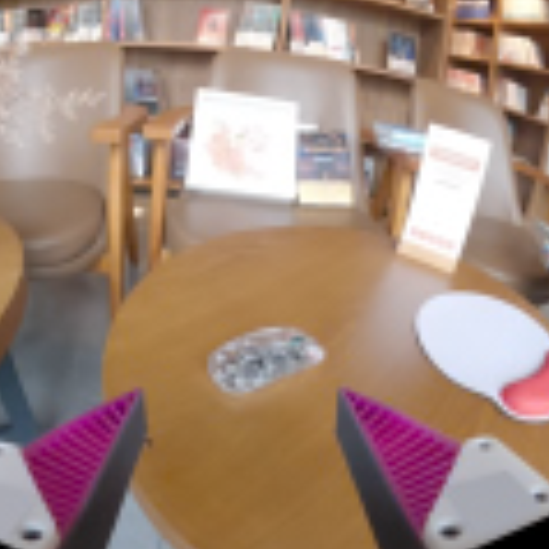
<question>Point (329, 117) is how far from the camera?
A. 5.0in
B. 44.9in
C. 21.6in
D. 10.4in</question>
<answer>B</answer>
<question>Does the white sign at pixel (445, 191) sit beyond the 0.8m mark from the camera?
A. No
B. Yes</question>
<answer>A</answer>
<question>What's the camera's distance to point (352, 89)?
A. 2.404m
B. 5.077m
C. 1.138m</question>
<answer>C</answer>
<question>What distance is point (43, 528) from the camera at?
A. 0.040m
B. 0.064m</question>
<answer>B</answer>
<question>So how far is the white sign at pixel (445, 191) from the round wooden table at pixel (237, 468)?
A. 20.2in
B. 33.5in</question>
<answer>A</answer>
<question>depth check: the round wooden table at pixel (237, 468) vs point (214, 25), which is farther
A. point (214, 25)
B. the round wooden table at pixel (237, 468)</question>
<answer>A</answer>
